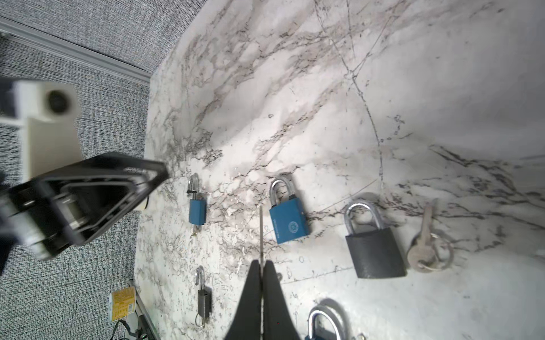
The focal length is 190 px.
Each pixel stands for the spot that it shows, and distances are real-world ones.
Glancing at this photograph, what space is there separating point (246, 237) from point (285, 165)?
0.355ft

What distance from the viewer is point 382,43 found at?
0.151 meters

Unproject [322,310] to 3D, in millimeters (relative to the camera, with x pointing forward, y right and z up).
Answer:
(163, 50, -118)

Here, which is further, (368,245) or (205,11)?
(205,11)

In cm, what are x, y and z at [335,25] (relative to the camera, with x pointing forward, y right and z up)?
(18.1, 6.8, 12.3)

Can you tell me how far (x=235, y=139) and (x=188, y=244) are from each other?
22.6cm

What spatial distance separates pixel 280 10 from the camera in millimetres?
239

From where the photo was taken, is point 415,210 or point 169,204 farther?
point 169,204

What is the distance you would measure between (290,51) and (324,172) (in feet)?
0.457

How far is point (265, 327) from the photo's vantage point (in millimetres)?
60

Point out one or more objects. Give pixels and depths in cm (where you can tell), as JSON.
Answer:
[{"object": "blue padlock", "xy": [288, 220], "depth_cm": 18.4}, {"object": "key", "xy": [261, 232]}]

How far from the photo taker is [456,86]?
0.118 meters

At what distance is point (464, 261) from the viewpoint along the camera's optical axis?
0.110 m

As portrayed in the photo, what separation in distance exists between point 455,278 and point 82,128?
92.8cm

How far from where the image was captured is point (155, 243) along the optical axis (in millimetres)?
519

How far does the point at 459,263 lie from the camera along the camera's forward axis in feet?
0.364

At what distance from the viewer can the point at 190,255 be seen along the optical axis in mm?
359

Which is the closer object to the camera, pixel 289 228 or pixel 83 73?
pixel 289 228
